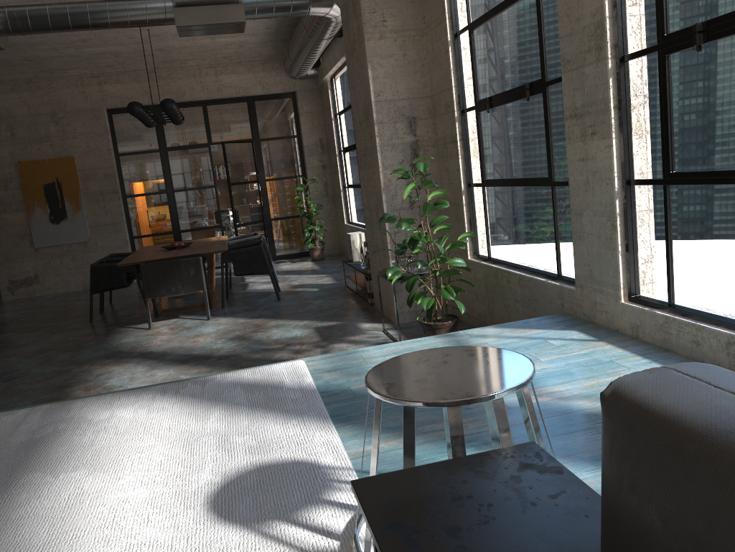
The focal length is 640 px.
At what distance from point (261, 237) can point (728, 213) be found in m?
7.12

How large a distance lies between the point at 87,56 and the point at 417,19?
6.61 meters

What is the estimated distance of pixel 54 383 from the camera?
5.51m

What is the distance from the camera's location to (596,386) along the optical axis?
9.03 ft

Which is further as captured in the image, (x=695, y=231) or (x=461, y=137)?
(x=461, y=137)

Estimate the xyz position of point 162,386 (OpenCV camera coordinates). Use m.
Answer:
(-1.12, 0.60, 3.47)

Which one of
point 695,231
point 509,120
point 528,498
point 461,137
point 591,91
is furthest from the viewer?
point 461,137

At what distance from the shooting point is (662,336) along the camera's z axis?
124 inches

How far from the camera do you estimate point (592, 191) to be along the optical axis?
3565 millimetres

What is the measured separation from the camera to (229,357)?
5678 mm

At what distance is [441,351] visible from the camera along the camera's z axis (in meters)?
1.87

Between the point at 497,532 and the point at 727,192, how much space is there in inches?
87.5

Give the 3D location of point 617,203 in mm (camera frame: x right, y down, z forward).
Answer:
(1326, -382, 3375)

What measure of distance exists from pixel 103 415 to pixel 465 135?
3.68 meters

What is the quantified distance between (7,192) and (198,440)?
10.2m

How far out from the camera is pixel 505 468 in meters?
1.31

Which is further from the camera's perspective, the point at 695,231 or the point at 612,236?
the point at 612,236

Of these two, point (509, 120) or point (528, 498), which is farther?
point (509, 120)

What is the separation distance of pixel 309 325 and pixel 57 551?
15.2 ft

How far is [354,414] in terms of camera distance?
109 inches

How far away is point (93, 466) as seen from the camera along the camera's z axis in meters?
2.51

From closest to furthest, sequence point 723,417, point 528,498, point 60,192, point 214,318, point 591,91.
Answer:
point 723,417 → point 528,498 → point 591,91 → point 214,318 → point 60,192

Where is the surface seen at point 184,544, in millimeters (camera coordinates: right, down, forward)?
(-540, 792, 1881)
